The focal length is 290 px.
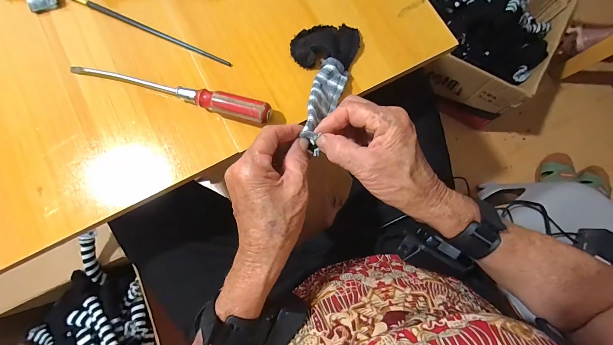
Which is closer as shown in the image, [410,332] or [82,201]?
[410,332]

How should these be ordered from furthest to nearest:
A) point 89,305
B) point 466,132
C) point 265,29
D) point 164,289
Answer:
point 466,132 > point 89,305 > point 164,289 > point 265,29

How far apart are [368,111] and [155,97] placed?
0.250m

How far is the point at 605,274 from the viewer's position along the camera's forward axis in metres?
0.252

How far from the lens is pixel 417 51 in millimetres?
349

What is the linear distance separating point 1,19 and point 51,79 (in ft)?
0.381

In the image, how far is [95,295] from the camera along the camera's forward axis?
0.525 meters

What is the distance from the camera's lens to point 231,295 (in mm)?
237

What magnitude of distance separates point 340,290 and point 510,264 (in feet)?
0.528

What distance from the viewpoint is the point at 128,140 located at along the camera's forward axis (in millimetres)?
331

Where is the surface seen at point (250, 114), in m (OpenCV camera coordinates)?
(-0.061, -0.063, 0.310)

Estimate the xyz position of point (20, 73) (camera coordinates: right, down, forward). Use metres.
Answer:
(-0.349, -0.121, 0.352)

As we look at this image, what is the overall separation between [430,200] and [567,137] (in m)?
1.146

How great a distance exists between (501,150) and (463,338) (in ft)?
2.748

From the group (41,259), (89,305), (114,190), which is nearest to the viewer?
(114,190)

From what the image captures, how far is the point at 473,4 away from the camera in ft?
2.241

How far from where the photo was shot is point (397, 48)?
0.352 metres

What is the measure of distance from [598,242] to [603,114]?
71.4 centimetres

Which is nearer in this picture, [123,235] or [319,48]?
[319,48]

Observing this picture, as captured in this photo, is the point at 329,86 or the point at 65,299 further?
the point at 65,299

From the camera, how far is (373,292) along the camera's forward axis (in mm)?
286

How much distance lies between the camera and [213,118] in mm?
334

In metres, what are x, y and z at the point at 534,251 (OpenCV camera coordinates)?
(0.204, 0.070, 0.257)
